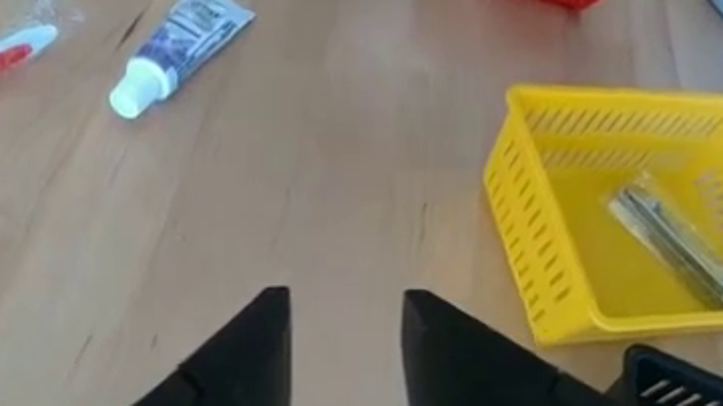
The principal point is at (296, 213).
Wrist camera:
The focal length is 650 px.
Query: How is the small white tube positioned relative to the gripper's fingertips? Answer with x, y, z in centimetres, where the camera axes are x right, y up, z backward.
Result: -6.4, 9.5, -19.9
